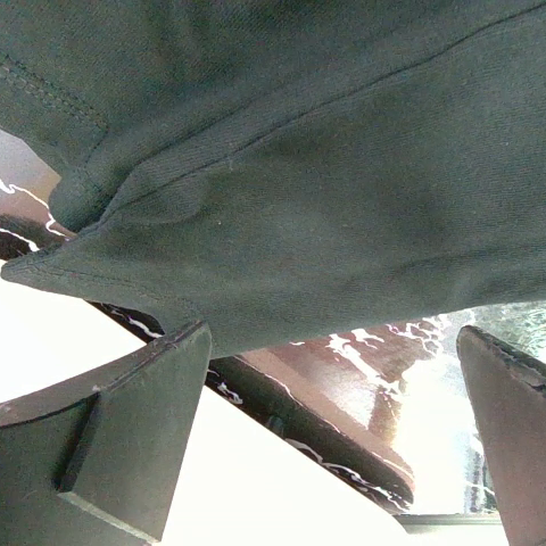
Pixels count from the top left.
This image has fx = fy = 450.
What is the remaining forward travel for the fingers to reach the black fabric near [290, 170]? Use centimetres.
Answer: 2.2 cm
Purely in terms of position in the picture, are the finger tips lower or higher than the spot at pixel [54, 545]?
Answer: higher
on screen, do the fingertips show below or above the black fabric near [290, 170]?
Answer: below
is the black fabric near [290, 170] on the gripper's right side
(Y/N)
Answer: N
